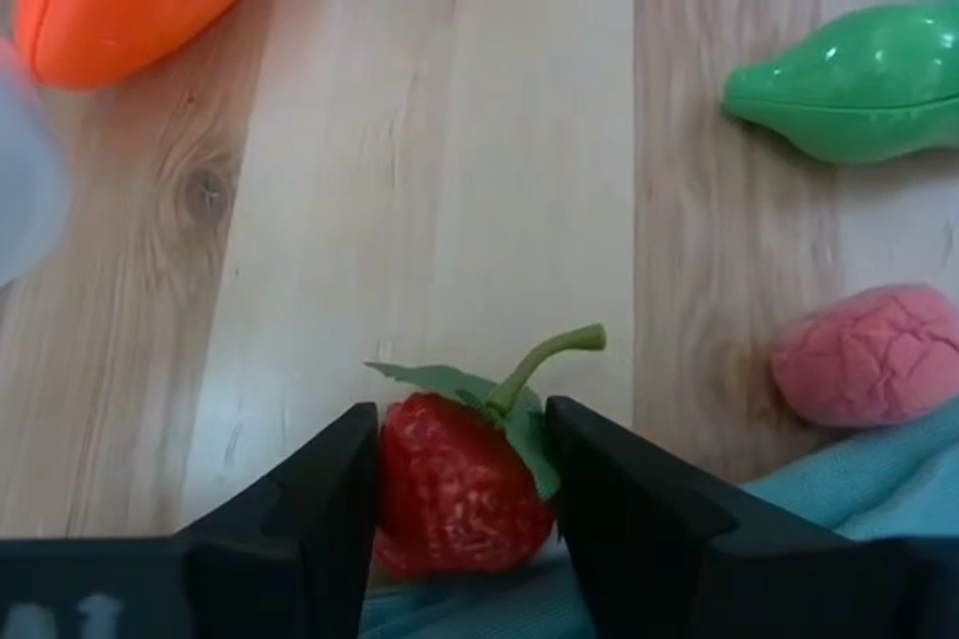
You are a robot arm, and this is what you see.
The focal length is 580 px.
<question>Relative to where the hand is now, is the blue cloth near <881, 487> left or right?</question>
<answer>Right</answer>
